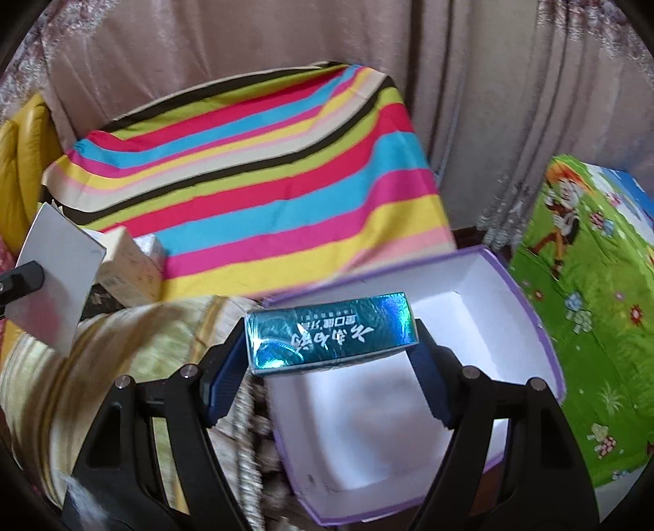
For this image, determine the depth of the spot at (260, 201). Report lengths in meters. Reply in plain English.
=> Approximately 0.365 metres.
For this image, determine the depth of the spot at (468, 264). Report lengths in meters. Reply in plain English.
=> Approximately 0.319 metres.
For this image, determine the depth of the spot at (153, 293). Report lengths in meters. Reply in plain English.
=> Approximately 0.241 metres.
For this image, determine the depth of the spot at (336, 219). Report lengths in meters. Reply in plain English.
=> Approximately 0.325 metres.
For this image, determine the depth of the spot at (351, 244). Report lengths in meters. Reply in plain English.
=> Approximately 0.298 metres.
